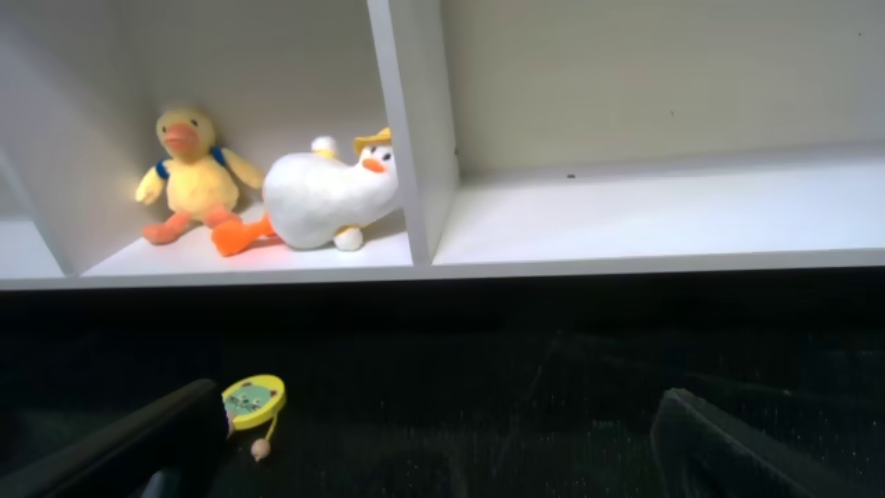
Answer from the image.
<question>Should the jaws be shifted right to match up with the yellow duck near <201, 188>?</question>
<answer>No</answer>
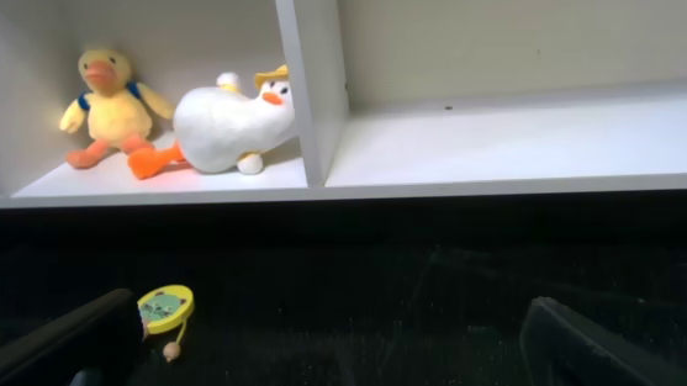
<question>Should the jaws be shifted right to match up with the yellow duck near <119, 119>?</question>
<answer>No</answer>
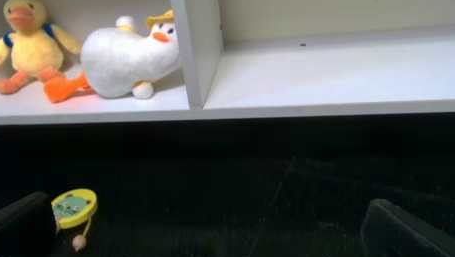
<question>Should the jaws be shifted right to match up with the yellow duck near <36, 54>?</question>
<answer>No</answer>
